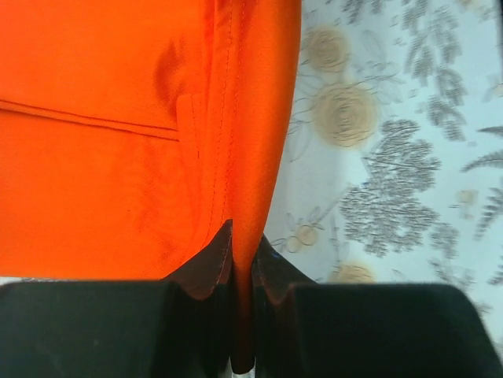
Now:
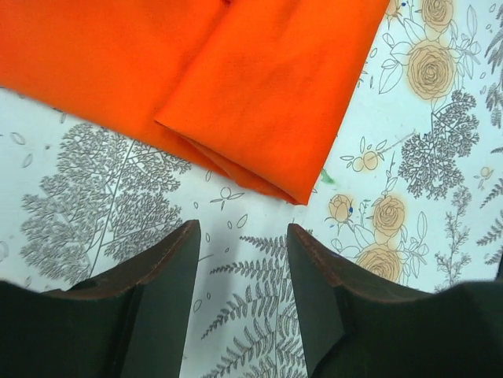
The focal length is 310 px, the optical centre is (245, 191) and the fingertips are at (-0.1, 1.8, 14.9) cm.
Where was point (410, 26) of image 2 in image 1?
[302, 81]
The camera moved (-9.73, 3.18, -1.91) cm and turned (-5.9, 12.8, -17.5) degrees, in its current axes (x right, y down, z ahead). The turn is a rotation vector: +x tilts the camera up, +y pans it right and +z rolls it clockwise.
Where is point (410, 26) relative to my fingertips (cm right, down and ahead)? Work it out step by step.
In image 1: (302, 81)
Lens distortion: small
With the camera's turn undone = (302, 81) rotated by (5.9, -12.8, 17.5) degrees = (270, 60)
Parallax in x = 270 − 410 = -140 px
Pixels from centre = 270 − 245 = 25 px
Depth = (focal length × move right − pixels from centre × move ahead) ÷ parallax = (310 × (-9.73) − 25 × (-1.91)) ÷ (-140) = (-3016.3 − (-47.75)) ÷ (-140) = -2968.55 ÷ (-140) = 21.2 cm
Right of the camera ≈ 11.5 cm
Down from the camera ≈ -11.5 cm
Offset = (right, down, depth) − fingertips = (11.5, -11.5, 21.2) − (-0.1, 1.8, 14.9) = (11.6, -13.3, 6.3) cm
Between the fingers? no
